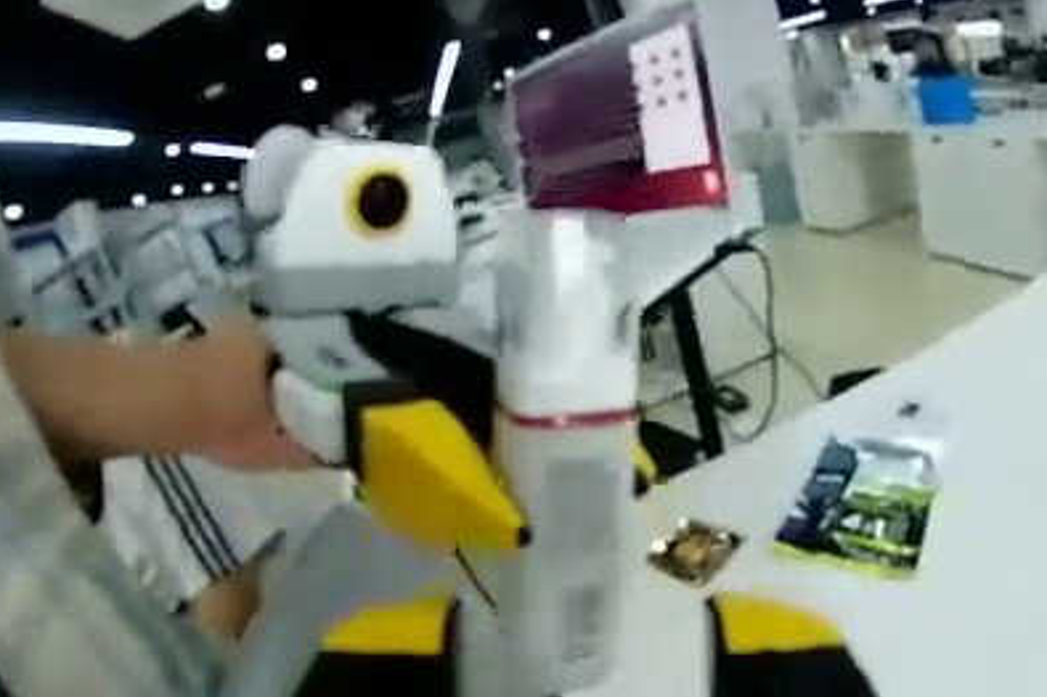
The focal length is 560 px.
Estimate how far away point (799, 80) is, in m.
3.281
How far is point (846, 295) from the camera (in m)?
2.518
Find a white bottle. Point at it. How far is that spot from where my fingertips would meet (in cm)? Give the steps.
Where the fingertips would meet: pixel (630, 580), depth ≈ 12.8 cm
White bottle: pixel (568, 364), depth ≈ 10.7 cm
Forward = object depth - fingertip depth = 10.7 - 12.8 = -2.1 cm
Right of the fingertips ≈ -1.4 cm
Down from the fingertips ≈ -5.3 cm
Distance = sqrt(forward^2 + right^2 + down^2) = sqrt((-2.1)^2 + (-1.4)^2 + (-5.3)^2) = 5.9 cm
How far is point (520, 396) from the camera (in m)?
0.108
